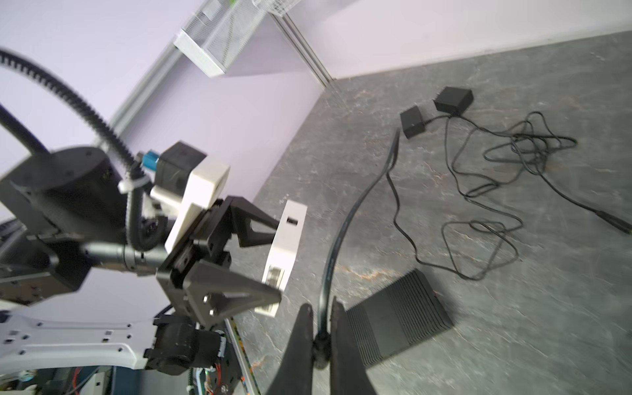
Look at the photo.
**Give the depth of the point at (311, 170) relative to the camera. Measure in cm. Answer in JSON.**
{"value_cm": 60.4}

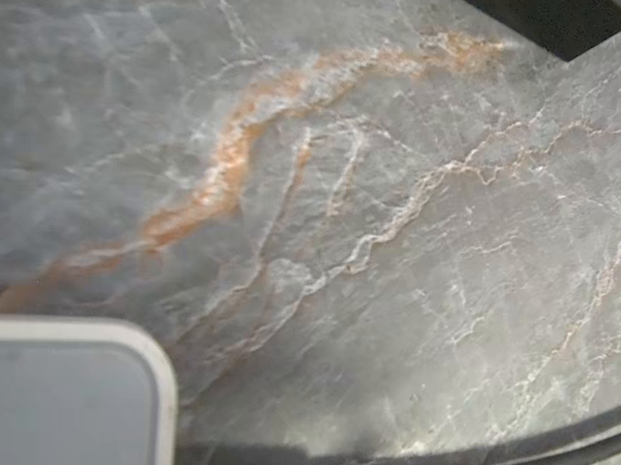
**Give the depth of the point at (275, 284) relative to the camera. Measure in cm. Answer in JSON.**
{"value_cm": 10.9}

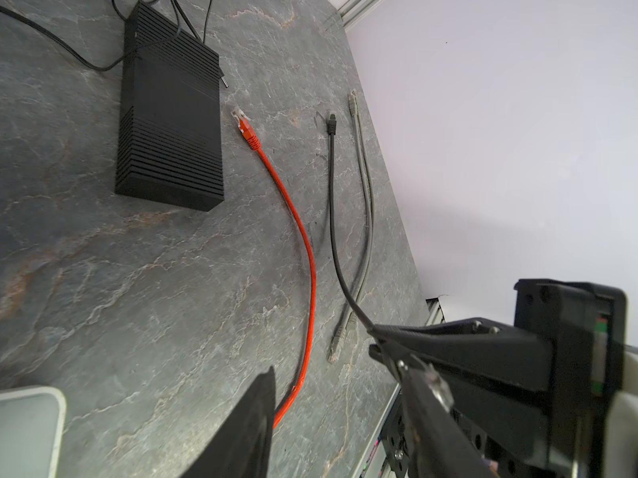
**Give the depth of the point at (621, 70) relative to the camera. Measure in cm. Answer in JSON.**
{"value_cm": 44.6}

